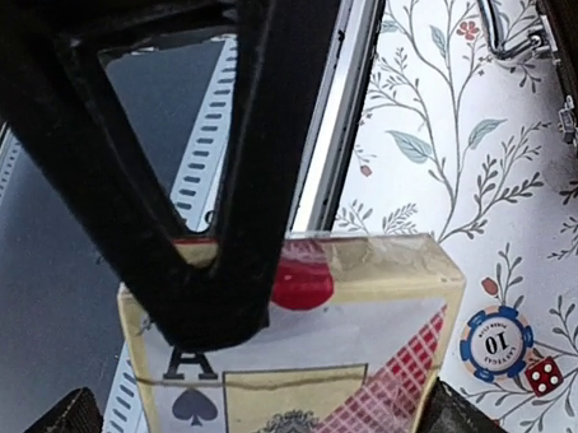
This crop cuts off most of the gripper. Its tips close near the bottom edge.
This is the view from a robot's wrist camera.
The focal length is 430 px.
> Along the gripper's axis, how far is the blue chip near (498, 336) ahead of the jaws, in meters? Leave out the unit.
0.077
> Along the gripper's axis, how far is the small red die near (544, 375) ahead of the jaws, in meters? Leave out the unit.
0.052
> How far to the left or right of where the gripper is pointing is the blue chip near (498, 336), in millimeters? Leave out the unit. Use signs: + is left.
-125
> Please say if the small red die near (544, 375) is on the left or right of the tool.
right
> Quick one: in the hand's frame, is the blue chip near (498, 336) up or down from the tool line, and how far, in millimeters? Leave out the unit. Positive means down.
61
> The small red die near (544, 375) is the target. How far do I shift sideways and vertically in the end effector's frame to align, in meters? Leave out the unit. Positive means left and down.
[-0.145, 0.069]
